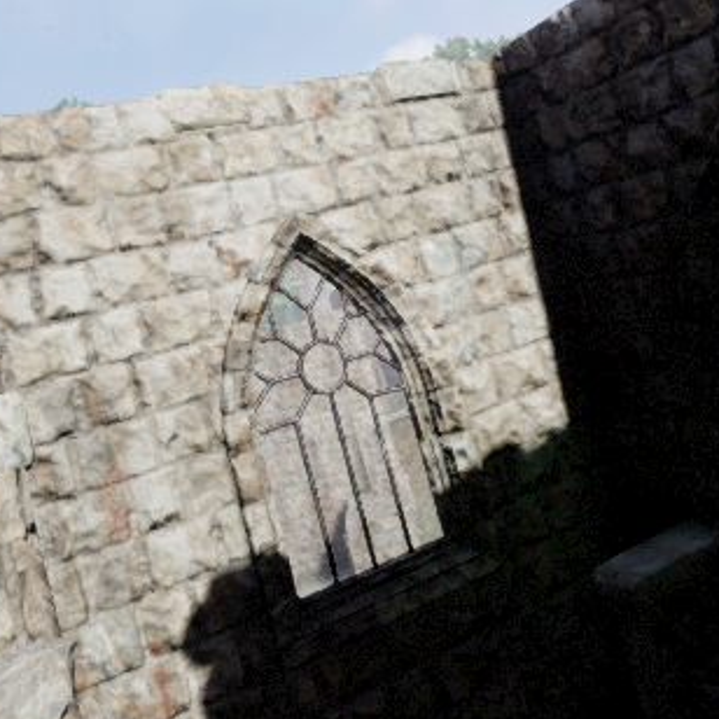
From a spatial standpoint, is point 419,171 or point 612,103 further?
point 419,171

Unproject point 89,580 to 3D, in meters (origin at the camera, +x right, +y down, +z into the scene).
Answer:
(-1.91, 1.49, 5.49)

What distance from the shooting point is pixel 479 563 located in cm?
691

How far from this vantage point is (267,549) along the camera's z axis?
6.06 metres

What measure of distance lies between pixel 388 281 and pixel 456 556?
2.40 metres

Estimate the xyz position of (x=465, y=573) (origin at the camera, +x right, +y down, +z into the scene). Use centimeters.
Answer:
(86, 171, 683)

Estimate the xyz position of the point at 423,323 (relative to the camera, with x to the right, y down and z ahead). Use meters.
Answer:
(0.55, -0.37, 6.75)

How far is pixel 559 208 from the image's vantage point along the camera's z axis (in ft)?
23.6

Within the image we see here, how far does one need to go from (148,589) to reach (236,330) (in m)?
1.96

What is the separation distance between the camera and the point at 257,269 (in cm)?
606

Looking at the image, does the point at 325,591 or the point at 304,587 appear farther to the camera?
the point at 304,587

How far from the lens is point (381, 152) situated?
22.1 ft

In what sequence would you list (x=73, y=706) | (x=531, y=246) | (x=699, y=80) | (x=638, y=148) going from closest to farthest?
(x=73, y=706) < (x=699, y=80) < (x=638, y=148) < (x=531, y=246)

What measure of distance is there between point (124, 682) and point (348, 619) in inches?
68.3

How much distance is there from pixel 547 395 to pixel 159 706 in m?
4.16

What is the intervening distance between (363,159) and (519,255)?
1851mm

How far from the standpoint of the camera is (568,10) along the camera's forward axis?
20.8 ft

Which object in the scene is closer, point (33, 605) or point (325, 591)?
point (33, 605)

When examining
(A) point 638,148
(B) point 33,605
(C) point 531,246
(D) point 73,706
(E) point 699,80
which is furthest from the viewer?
(C) point 531,246

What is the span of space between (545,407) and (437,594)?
1.96 metres

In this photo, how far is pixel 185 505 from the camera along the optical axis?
581 cm

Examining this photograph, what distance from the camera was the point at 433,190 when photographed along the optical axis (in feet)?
22.8

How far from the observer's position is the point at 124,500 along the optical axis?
18.4 ft
